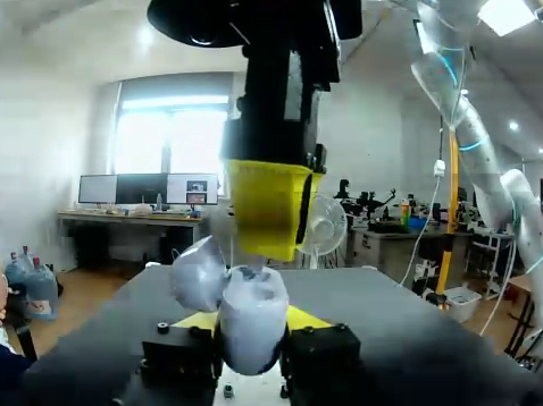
Seen from the camera, the point at [107, 107] lies at a depth of 2.52 metres.
The point at [109, 306] appears at a camera distance of 0.34 metres.
The image puts the point at [142, 94] at a depth of 2.66 metres.
Measured from the camera, the point at [394, 145] is 2.97 metres away.
Between the point at [69, 307] and the point at [115, 265], the nearer to the camera turns out to be the point at [69, 307].
Looking through the camera, the point at [78, 75] is about 1.91 metres away.
